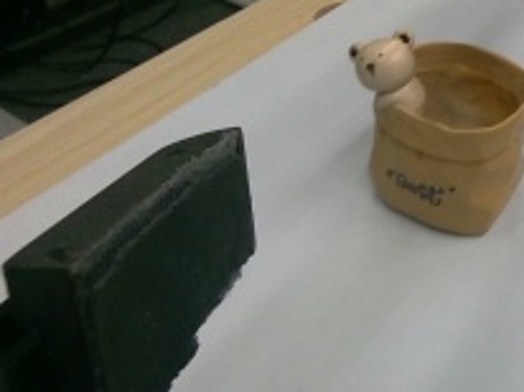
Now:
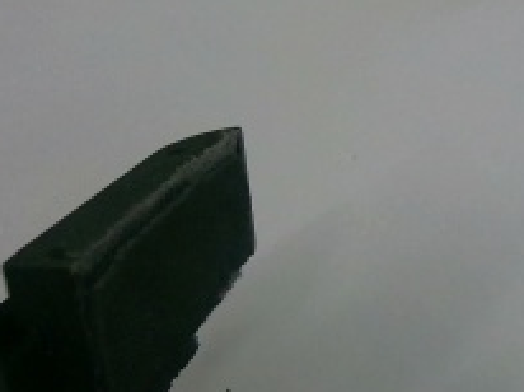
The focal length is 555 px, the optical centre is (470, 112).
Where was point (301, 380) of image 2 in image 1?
out of view
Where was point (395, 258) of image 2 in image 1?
out of view
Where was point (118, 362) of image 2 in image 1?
on the gripper
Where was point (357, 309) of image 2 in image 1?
out of view
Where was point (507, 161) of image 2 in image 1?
out of view
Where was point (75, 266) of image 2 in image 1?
on the gripper
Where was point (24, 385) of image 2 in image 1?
on the gripper
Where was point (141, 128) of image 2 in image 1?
out of view
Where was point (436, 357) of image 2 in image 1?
out of view
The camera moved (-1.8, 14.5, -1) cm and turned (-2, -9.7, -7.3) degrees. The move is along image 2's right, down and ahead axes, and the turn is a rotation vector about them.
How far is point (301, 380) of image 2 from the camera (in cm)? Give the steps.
In image 1: out of view, so can't triangulate
Depth by eye ≈ 13.8 cm
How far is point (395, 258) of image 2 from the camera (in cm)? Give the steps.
In image 1: out of view, so can't triangulate
Depth by eye ≈ 16.5 cm
